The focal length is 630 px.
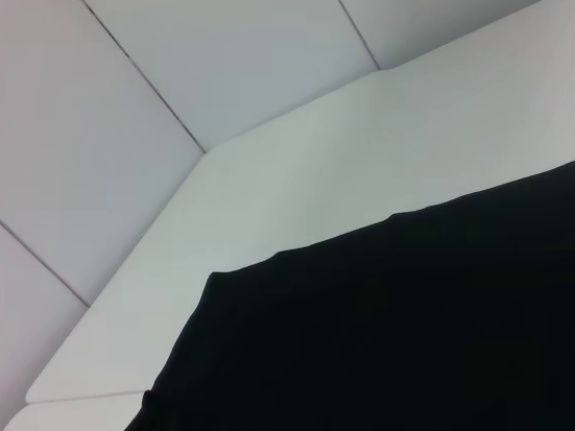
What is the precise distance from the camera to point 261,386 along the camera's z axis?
0.555m

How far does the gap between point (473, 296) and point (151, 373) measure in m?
0.379

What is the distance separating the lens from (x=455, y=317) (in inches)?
18.66

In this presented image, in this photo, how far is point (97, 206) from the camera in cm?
105.7

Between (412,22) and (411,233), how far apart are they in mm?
442

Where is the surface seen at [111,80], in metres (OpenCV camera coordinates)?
(-0.306, -0.234, 1.105)

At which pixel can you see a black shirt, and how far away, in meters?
[408, 353], 0.475 meters

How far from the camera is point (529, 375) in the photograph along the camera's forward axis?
396 mm

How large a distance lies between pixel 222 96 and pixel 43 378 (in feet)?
1.823

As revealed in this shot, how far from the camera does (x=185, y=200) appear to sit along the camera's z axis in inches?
43.44

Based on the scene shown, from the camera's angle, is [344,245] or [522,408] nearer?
[522,408]

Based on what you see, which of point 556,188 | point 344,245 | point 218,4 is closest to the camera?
point 556,188

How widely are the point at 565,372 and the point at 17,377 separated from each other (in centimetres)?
79.6

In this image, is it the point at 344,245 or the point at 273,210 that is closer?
the point at 344,245

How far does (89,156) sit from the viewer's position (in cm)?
105.7

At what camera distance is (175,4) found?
103.4cm

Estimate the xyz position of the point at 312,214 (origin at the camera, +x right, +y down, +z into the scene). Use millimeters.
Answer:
(30, -1, 759)

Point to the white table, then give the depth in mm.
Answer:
(283, 175), 915 mm

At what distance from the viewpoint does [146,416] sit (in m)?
0.630
